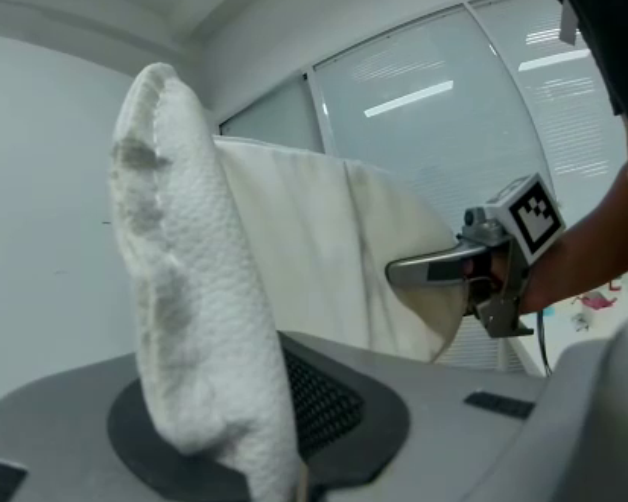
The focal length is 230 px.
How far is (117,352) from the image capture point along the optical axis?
1003 mm

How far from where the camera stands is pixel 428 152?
1205 millimetres

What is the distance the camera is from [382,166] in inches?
51.64

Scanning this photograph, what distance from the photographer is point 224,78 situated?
174.2 centimetres

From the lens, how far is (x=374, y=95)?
1273 mm

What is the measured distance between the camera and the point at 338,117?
137.9cm

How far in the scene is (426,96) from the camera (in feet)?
3.807

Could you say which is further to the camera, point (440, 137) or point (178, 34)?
point (178, 34)

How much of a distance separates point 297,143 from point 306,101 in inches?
12.62

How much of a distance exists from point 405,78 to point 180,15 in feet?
7.334

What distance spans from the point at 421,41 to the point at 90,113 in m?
2.163

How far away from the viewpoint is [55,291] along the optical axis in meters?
0.713

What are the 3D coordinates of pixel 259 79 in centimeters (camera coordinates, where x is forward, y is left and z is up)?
(159.1, 39.4, 145.0)

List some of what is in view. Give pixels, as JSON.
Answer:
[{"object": "textured cushion", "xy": [196, 332]}]

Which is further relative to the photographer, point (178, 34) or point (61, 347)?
point (178, 34)

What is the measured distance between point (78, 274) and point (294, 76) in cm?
194.8

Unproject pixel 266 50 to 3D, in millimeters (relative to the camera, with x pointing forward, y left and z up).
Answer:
(1526, 310, 1725)

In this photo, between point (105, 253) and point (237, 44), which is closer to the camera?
point (105, 253)
